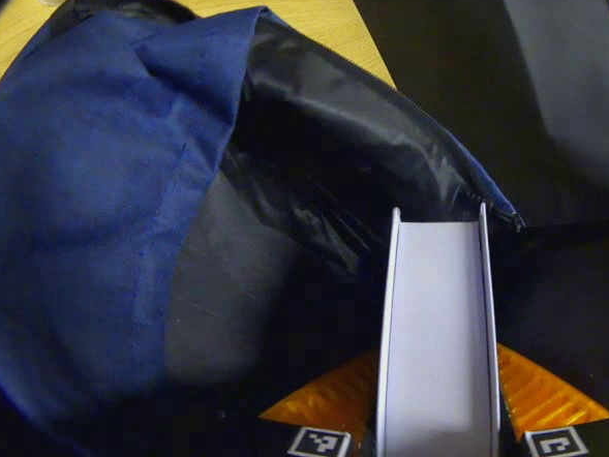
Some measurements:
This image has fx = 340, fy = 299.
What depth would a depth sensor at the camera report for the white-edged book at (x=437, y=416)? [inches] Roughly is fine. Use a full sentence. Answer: Along the camera's viewing axis, the white-edged book at (x=437, y=416) is 3 inches out.
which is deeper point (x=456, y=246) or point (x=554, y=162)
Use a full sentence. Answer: Ranking point (x=456, y=246) and point (x=554, y=162) by depth, the farther comes out as point (x=554, y=162).
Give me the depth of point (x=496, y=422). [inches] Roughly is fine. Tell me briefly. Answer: The camera's distance to point (x=496, y=422) comes out to 3 inches.
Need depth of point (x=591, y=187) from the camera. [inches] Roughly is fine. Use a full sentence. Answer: The estimated depth of point (x=591, y=187) from the camera is 12 inches.
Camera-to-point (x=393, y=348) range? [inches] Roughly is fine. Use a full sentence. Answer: Relative to the camera, point (x=393, y=348) sits at a depth of 4 inches.
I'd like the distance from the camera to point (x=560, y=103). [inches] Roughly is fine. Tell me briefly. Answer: The z-distance from the camera to point (x=560, y=103) is 11 inches.
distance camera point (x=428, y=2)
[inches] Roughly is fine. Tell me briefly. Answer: The distance between the lens and point (x=428, y=2) is 11 inches.
